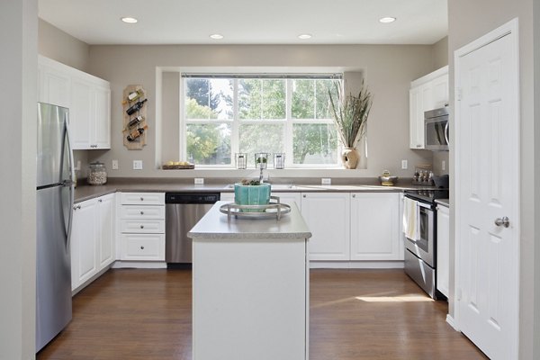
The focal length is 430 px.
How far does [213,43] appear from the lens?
505cm

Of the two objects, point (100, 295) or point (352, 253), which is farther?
point (352, 253)

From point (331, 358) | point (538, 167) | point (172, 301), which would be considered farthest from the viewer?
point (172, 301)

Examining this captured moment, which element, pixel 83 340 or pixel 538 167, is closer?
pixel 538 167

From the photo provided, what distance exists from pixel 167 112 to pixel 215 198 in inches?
57.9

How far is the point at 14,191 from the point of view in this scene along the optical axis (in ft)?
7.23

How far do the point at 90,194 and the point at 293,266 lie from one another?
2.61m

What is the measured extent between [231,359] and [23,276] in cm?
116

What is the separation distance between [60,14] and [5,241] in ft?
8.67

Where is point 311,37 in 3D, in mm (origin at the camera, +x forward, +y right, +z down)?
(4766, 466, -1588)

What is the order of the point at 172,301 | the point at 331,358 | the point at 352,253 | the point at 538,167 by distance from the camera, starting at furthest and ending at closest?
the point at 352,253, the point at 172,301, the point at 331,358, the point at 538,167

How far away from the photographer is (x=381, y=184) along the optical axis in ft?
16.7

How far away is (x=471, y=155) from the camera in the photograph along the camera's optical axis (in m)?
2.84

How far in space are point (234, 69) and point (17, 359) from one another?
3.89 meters

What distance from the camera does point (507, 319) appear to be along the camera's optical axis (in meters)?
2.40

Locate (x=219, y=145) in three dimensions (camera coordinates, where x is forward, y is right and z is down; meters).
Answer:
(5.50, -0.65, -0.44)

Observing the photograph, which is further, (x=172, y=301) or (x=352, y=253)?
(x=352, y=253)

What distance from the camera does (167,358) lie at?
2.63 metres

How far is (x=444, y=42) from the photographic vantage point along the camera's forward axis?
478cm

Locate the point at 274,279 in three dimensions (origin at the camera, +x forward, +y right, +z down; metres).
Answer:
(2.14, 0.02, 0.50)

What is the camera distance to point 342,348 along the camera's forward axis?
2.77 m

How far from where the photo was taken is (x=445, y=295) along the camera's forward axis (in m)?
3.54

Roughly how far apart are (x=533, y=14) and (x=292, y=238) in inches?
64.2
